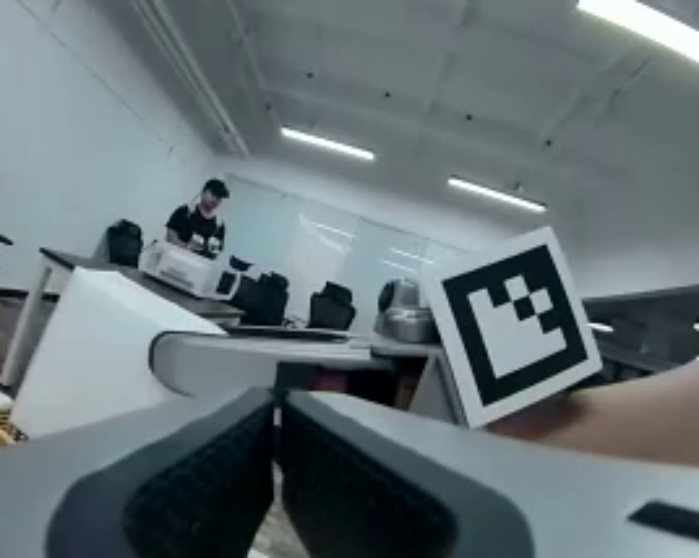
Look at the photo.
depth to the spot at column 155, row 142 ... 3.98 m
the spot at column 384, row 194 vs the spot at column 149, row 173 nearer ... the spot at column 149, row 173
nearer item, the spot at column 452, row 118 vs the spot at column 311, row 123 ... the spot at column 452, row 118
